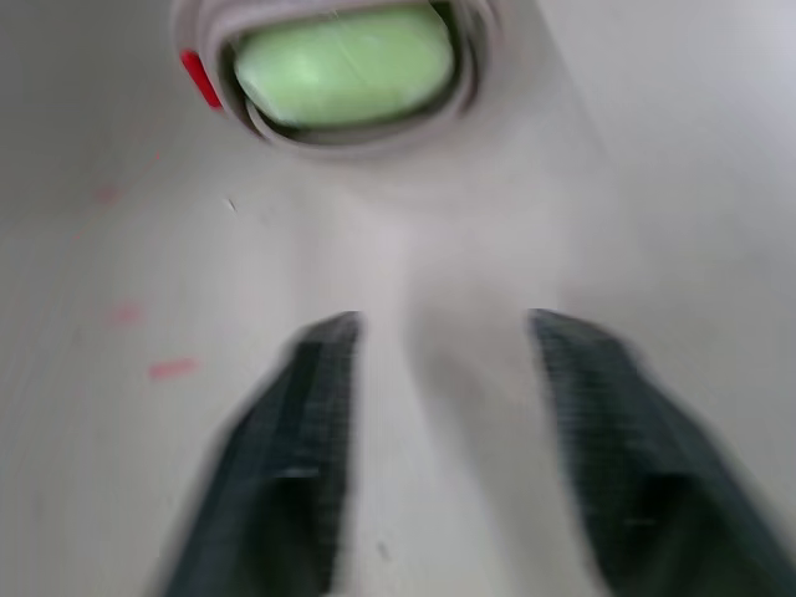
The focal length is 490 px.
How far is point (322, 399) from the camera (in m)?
0.07
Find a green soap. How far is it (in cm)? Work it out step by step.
Pixel: (366, 65)
Edge pixels: (239, 82), (453, 54)
Apparent size = √((453 - 239)² + (82 - 54)²) = 216 px
Physical size ≈ 5.0 cm
Distance from the camera = focal length · physical size / apparent size = 490 · 5.0 / 216 = 11.3 cm
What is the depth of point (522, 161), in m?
0.13
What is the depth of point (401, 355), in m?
0.12
